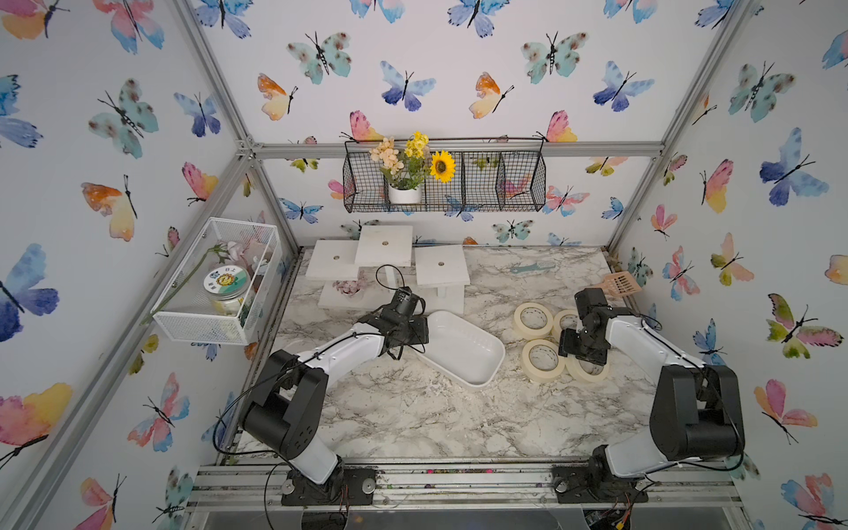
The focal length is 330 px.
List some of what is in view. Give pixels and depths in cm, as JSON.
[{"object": "artificial flower pot", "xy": [407, 164], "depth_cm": 88.0}, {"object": "pink artificial flower", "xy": [348, 287], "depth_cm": 98.8}, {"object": "aluminium front rail", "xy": [216, 486], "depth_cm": 76.6}, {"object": "green lid jar", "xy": [225, 287], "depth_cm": 65.4}]
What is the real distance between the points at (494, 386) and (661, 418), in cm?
47.1
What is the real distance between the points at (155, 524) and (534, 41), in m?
1.304
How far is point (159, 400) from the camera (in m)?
0.680
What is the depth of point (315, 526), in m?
0.724
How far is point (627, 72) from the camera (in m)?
0.826
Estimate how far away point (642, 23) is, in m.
0.745
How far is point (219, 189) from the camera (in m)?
0.823
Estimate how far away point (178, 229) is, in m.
0.736
